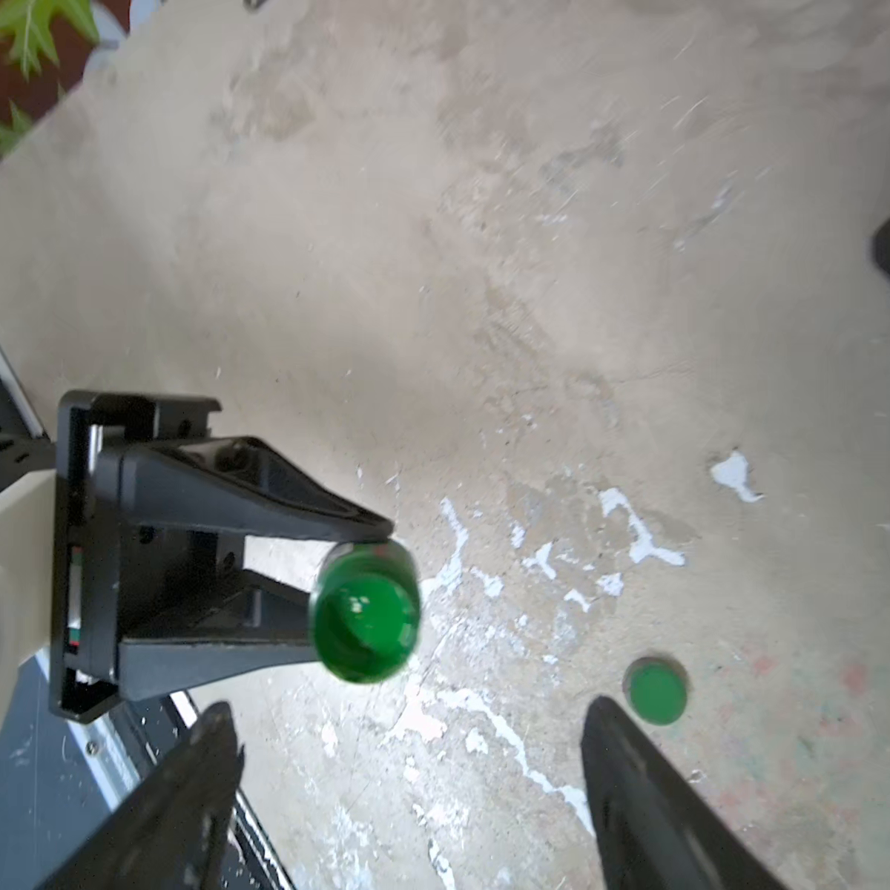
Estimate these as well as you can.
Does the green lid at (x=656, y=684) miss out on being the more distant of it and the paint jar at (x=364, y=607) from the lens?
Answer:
no
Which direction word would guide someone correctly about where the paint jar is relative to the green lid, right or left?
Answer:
left
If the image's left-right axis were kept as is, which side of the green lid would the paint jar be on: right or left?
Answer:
left
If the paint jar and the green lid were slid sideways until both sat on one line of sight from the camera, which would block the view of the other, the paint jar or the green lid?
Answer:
the paint jar
